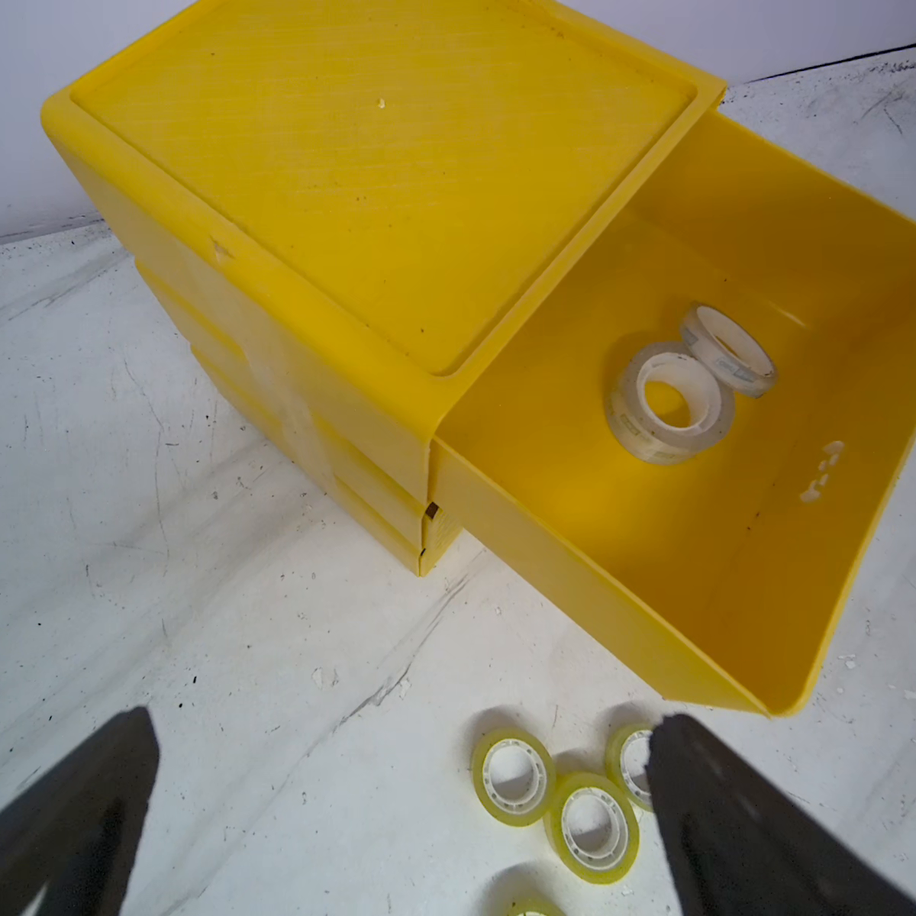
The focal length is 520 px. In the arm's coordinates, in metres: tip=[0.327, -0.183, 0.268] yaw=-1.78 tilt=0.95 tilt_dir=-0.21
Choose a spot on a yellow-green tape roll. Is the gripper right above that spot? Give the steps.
Yellow-green tape roll: at (514, 777)
Spot straight below the gripper: (412, 738)
Gap right in the image ≈ 0.061 m
Gap up in the image ≈ -0.020 m
Image right, in the arm's axes = (cos(yaw), sin(yaw)) = (cos(-1.78), sin(-1.78)) = (-0.208, -0.978)
Image up, in the arm's axes = (-sin(yaw), cos(yaw)) = (0.978, -0.208)
Move = gap right × image right + gap up × image up = 0.061 × (-0.208, -0.978) + (-0.020) × (0.978, -0.208) = (-0.032, -0.055) m
Target = tip + move = (0.327, -0.183) + (-0.032, -0.055) = (0.295, -0.238) m
Length of the move = √((-0.032)² + (-0.055)²) = 0.064 m
Lined up (within 0.02 m)? 0.064 ≥ 0.02, so no
